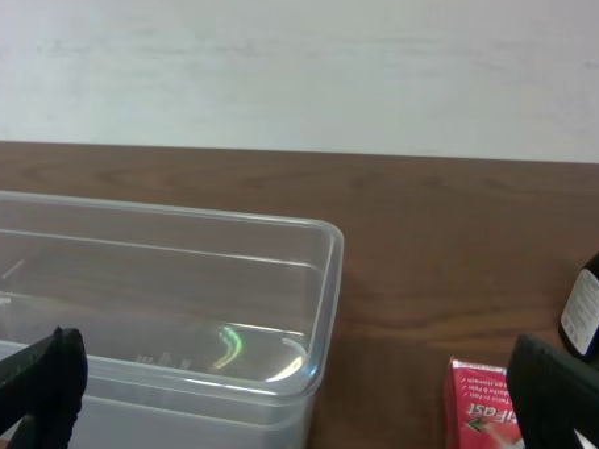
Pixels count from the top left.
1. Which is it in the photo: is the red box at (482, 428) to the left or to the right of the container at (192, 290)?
right
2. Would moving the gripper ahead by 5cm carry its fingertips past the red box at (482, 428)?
no
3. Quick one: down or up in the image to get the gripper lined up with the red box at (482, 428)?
down
